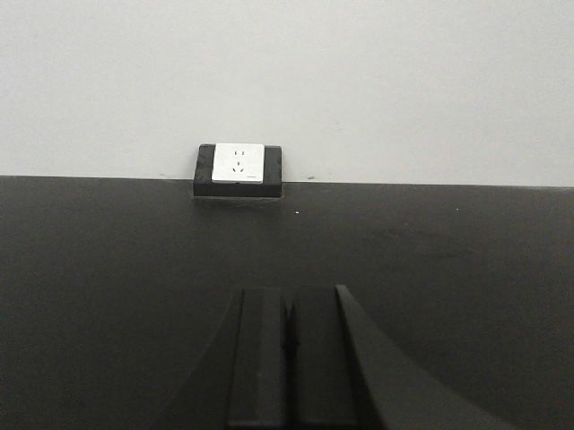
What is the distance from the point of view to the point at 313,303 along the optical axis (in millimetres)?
108

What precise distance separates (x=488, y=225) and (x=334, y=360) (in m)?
0.634

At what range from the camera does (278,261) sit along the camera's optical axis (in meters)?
0.536

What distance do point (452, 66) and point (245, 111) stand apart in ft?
1.189

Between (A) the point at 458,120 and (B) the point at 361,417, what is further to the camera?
(A) the point at 458,120

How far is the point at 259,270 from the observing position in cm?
51.4

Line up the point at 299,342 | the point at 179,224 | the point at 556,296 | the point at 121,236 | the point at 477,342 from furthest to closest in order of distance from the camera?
the point at 179,224, the point at 121,236, the point at 556,296, the point at 477,342, the point at 299,342

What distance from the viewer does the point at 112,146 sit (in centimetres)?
80.0

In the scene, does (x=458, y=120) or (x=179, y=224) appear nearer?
(x=179, y=224)

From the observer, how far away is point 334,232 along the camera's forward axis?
618mm

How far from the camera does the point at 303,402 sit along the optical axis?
7.8cm

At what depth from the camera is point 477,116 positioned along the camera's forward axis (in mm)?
791

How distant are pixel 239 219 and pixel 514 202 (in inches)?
18.10

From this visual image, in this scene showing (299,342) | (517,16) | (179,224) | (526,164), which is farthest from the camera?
(526,164)

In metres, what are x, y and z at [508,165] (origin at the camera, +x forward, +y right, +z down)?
(0.822, 0.404, -0.061)

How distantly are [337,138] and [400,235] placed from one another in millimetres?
254

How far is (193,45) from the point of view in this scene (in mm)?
745

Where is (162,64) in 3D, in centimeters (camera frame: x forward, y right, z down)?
(75.5, -21.0, -22.8)

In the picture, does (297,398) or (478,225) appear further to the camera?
(478,225)

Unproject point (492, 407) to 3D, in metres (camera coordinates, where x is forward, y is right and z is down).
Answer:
(0.331, 0.151, 0.154)

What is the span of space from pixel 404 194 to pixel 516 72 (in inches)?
11.08

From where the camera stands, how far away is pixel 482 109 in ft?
2.584

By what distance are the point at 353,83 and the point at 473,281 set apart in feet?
1.340
